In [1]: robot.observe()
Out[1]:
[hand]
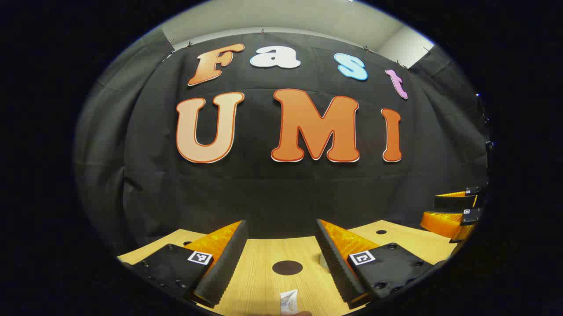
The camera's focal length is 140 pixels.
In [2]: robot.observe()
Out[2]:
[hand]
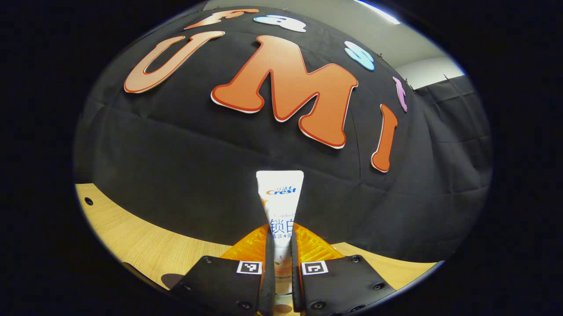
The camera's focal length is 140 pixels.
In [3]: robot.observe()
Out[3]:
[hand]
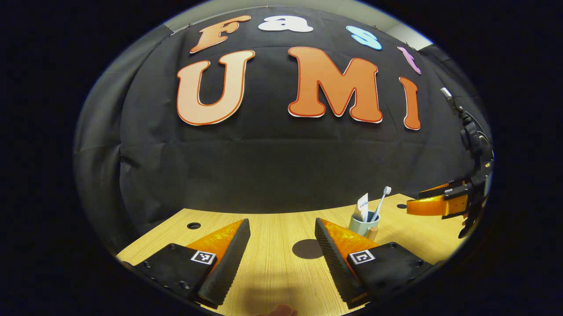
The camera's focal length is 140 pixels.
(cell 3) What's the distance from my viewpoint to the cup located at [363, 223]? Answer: The depth is 29.5 cm.
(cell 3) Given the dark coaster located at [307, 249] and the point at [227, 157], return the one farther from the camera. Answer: It's the point at [227, 157].
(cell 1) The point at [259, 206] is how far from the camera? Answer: Looks like 51.7 cm.
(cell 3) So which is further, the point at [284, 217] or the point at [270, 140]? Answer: The point at [284, 217].
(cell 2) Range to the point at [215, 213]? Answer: About 30.6 cm.
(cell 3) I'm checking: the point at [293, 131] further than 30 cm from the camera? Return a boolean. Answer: true
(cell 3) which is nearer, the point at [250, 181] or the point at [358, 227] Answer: The point at [358, 227] is closer.
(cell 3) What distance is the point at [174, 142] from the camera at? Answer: Around 44.3 cm.
